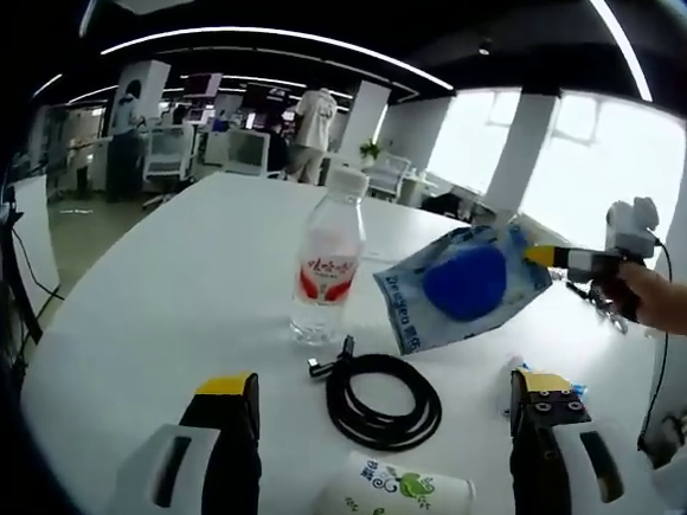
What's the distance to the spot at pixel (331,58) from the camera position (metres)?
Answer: 3.87 meters.
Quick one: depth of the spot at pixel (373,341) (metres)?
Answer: 0.28 meters.
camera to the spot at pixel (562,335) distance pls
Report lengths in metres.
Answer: 0.38 meters.
